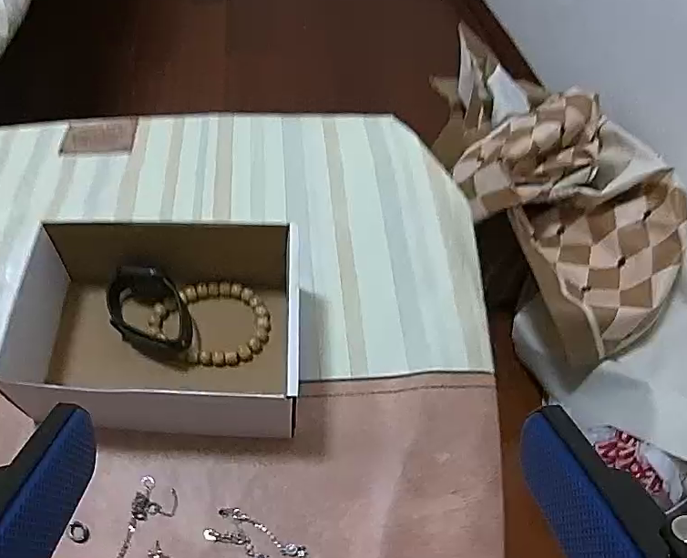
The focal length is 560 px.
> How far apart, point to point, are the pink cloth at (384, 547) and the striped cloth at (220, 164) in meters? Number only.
0.341
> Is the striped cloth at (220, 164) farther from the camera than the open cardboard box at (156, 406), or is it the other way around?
striped cloth
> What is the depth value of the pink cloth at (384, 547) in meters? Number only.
0.315
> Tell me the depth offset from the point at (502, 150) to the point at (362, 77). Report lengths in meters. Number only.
0.561
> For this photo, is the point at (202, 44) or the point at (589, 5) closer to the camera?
point at (589, 5)
